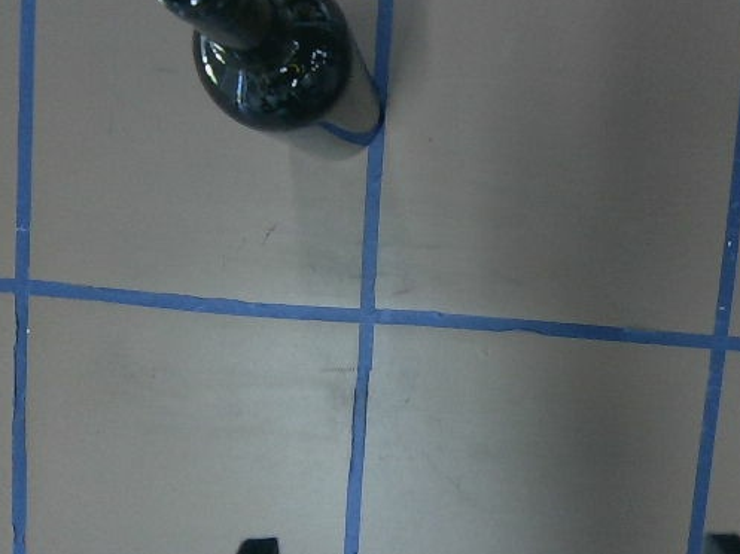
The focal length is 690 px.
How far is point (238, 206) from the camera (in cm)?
46.9
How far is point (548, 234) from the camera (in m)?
0.465
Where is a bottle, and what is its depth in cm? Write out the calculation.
Position in the image: (277, 60)
Edge pixels: (198, 75), (336, 4)
Span in the image = √((336 − 198)² + (75 − 4)²) = 155 px
Physical span ≈ 6.7 cm
Distance from the camera = focal length × physical span / span in the image = 690 × 6.7 / 155 = 29.8 cm
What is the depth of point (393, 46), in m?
0.455
